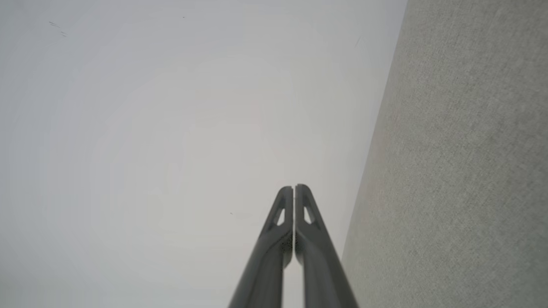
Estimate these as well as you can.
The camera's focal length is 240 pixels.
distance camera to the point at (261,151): 64.5 centimetres
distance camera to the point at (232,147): 64.2 centimetres
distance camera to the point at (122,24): 50.7 centimetres
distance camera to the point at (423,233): 22.8 centimetres
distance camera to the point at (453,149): 18.8 centimetres
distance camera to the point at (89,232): 82.6 centimetres
